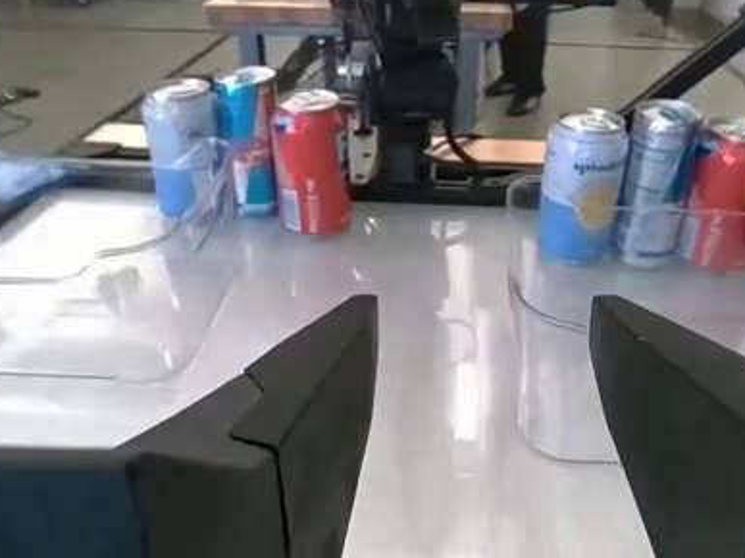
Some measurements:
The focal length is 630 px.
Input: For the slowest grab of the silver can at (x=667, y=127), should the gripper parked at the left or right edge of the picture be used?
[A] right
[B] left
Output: B
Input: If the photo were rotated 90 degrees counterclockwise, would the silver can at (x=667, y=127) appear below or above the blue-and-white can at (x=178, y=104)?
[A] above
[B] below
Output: A
